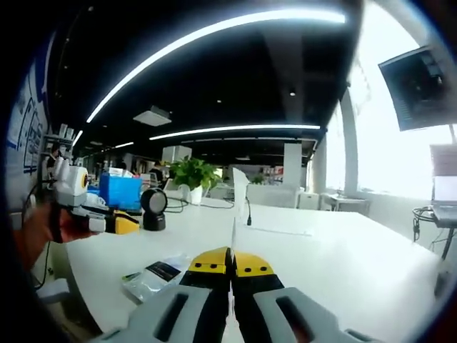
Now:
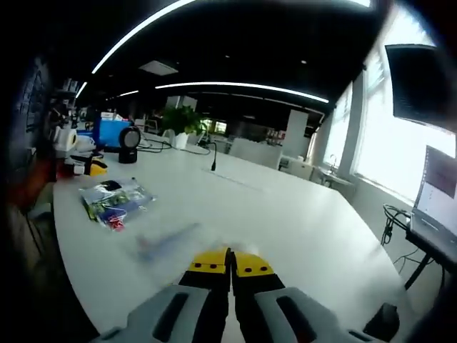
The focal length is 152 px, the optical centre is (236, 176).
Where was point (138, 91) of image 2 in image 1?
[133, 142]
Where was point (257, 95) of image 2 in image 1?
[250, 136]
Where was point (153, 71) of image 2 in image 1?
[147, 122]
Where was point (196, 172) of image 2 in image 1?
[236, 231]
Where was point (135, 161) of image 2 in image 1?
[164, 228]
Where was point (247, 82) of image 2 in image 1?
[239, 124]
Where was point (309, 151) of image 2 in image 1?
[308, 180]
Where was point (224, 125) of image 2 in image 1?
[220, 170]
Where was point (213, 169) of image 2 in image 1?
[249, 224]
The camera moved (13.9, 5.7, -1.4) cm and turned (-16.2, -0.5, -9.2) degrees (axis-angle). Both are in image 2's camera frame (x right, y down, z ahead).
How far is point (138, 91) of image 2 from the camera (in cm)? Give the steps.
Match in image 1: (133, 142)
Lens distortion: too large to triangulate
Depth ≈ 414.8 cm
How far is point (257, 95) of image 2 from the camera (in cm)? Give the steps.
Match in image 1: (250, 136)
Lens distortion: too large to triangulate
Depth ≈ 437.3 cm
